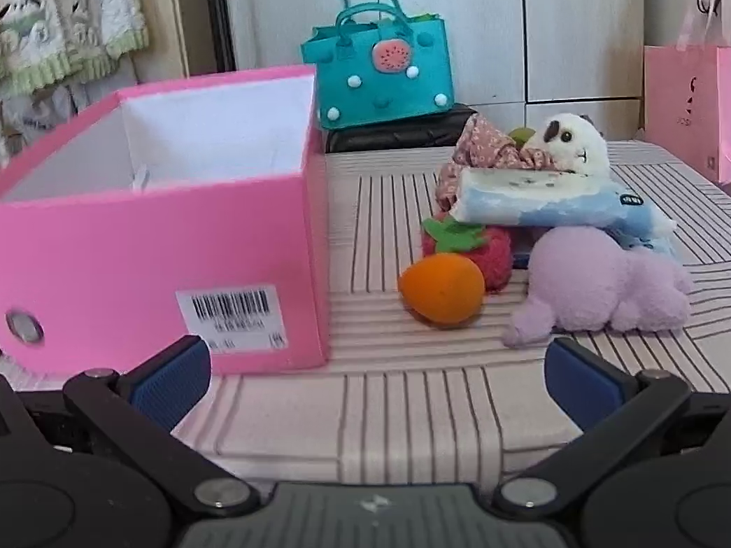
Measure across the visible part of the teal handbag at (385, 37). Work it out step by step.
Actual size ≈ 29.9 cm
Opposite edges: (300, 52), (445, 28)
Size in pixels = √((445 - 300)² + (52 - 28)²) = 147 px
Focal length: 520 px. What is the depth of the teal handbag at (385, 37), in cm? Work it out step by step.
Depth = focal length · actual size / size in pixels = 520 · 29.9 / 147 = 105.8 cm
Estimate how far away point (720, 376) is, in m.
0.226
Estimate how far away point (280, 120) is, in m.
0.485
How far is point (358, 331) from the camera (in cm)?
29.8
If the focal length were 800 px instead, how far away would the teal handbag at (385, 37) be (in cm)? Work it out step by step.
Depth = focal length · actual size / size in pixels = 800 · 29.9 / 147 = 162.7 cm
